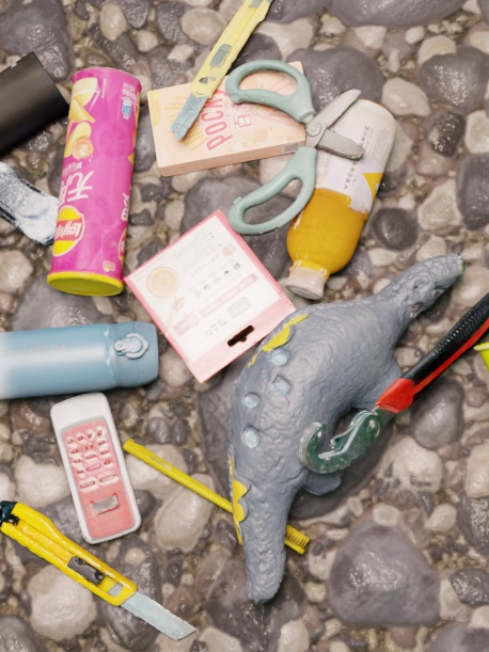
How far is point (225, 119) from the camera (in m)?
0.954
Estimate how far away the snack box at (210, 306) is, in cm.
91.8
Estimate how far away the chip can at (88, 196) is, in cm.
94.4
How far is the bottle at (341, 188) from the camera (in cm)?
91.5
